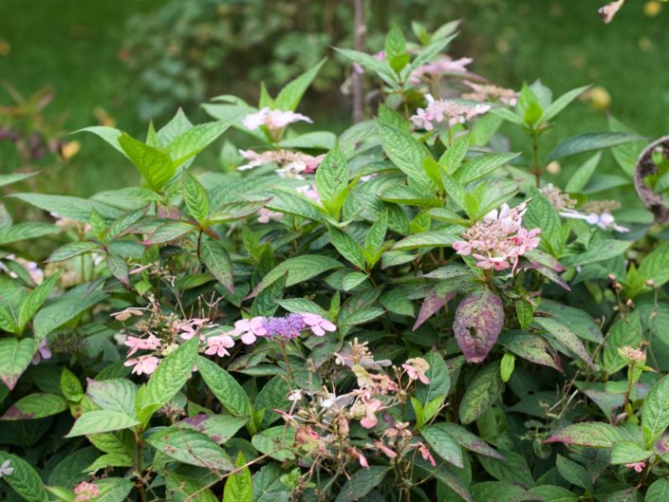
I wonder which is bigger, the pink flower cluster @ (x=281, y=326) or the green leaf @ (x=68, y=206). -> green leaf
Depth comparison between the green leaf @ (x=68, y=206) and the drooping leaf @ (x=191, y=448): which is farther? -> green leaf
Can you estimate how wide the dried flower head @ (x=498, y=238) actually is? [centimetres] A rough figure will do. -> 7
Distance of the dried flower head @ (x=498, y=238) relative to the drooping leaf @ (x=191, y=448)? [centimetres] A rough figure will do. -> 32
